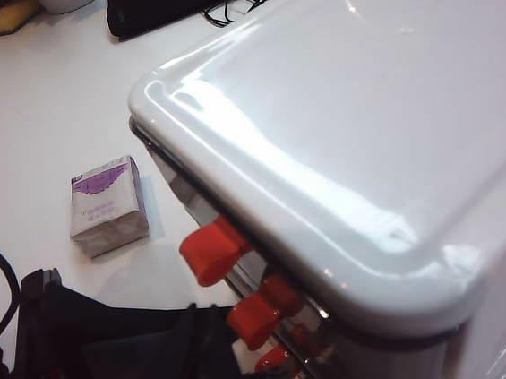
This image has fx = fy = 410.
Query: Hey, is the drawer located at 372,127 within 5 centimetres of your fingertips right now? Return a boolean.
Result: False
